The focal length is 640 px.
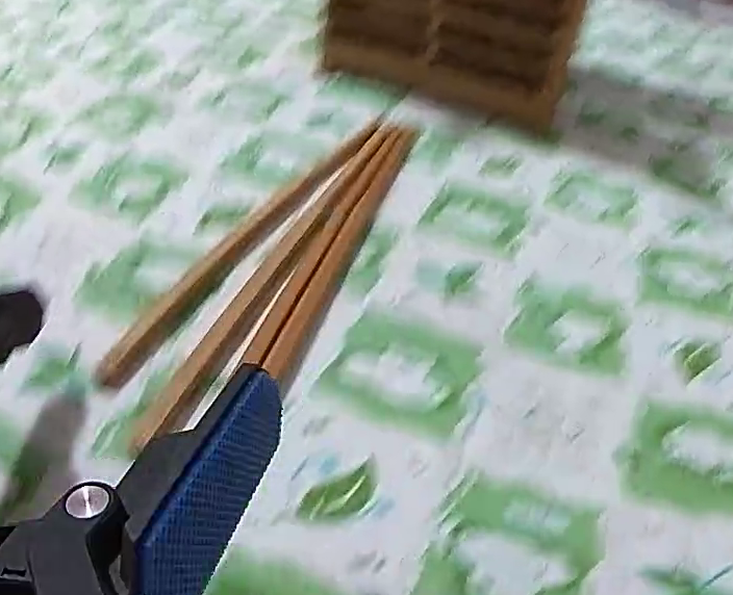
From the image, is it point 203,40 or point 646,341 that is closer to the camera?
point 646,341

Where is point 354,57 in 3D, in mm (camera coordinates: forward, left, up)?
(350, 10, 135)

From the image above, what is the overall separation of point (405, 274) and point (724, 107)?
310 millimetres

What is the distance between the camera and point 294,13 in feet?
1.448

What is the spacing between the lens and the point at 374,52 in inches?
13.49

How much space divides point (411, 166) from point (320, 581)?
19.9 cm

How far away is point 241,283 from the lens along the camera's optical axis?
0.736 ft

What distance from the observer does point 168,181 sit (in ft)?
0.868

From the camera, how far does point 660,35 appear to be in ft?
1.657

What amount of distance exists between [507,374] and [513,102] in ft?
0.592

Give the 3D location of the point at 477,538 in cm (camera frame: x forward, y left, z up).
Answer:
(15.6, -2.5, -6.3)

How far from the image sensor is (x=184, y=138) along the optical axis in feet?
0.955

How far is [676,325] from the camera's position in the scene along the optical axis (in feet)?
0.721

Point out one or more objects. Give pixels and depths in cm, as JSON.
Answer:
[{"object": "chopsticks", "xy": [301, 257], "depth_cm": 23.9}]

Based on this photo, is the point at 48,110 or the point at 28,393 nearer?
the point at 28,393

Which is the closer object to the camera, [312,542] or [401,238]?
[312,542]

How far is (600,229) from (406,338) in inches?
4.41

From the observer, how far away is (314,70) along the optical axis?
0.367m
